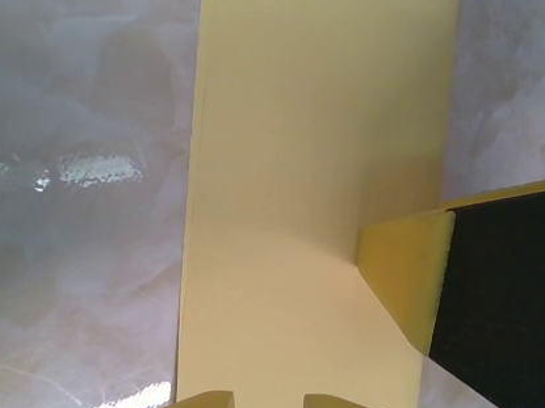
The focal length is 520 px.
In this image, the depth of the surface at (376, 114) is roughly 0.189m.
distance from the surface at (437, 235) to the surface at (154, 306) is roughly 0.074m
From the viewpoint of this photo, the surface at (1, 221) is 0.112m away.
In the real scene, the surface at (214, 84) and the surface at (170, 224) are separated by 0.041m, point to point.
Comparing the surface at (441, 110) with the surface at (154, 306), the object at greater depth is the surface at (441, 110).
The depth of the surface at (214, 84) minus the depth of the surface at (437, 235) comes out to 0.027m.
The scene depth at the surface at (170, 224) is 0.138m.
